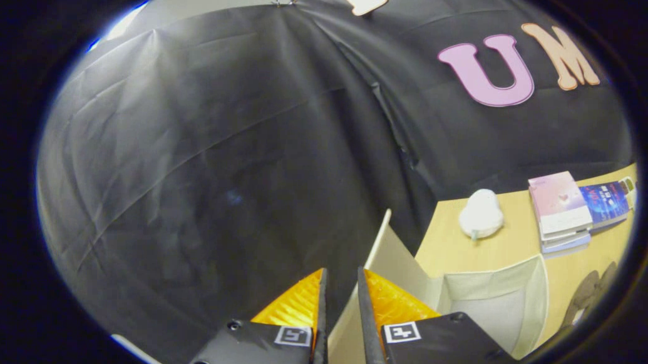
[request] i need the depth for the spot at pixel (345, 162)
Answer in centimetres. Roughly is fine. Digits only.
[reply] 60
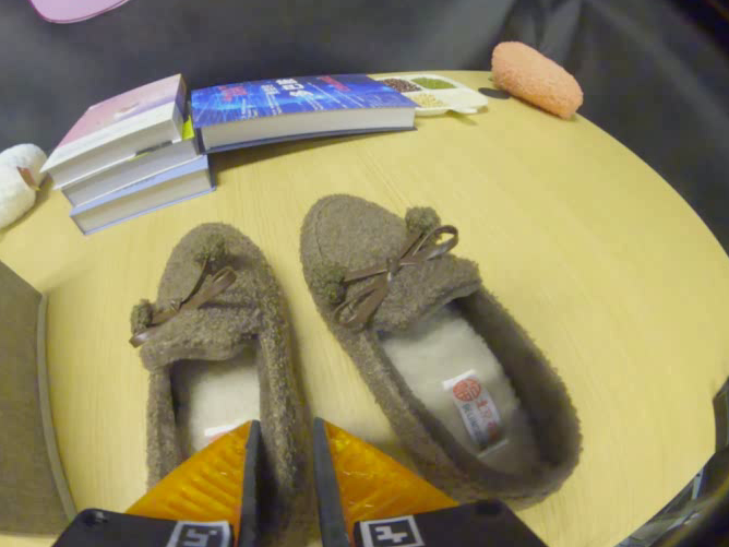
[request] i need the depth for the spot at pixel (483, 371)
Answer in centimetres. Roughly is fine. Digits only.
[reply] 19
